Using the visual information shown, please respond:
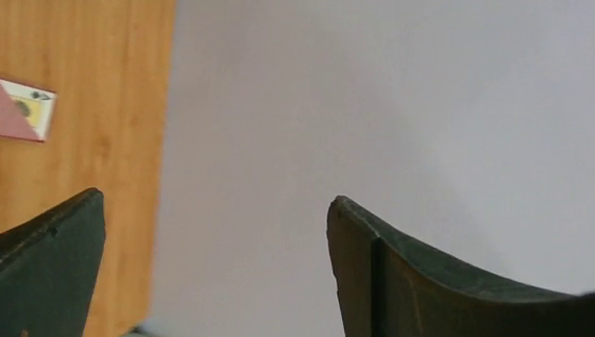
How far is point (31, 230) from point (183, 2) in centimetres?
71.2

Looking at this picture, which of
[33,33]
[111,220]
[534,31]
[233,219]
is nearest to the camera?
[33,33]

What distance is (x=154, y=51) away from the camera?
71.1 centimetres

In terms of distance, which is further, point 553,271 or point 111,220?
point 111,220

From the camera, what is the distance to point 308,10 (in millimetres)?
676

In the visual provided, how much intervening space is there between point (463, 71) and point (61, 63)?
1.720 feet

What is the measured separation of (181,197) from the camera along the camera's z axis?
808 millimetres

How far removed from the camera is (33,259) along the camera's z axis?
9.0cm

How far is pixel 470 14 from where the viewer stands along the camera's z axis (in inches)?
24.07

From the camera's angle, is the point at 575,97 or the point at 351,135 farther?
the point at 351,135

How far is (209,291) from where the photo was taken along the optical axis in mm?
824

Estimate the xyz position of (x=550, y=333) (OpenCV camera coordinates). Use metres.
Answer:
(0.027, 0.017, 0.053)

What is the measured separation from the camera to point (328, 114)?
27.39 inches

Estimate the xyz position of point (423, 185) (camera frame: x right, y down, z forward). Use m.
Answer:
(0.173, 0.023, 0.673)

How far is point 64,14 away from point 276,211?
42.9 cm

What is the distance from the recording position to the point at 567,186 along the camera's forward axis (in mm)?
618

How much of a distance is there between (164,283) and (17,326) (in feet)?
2.696

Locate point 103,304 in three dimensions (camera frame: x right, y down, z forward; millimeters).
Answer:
(-327, 230, 741)

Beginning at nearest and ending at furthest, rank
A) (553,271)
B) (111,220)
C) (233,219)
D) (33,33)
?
(33,33) → (553,271) → (111,220) → (233,219)

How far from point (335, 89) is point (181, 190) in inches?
13.00

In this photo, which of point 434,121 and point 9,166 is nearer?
point 9,166

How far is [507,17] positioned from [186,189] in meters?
0.550

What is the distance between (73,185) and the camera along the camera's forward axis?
61.2 centimetres
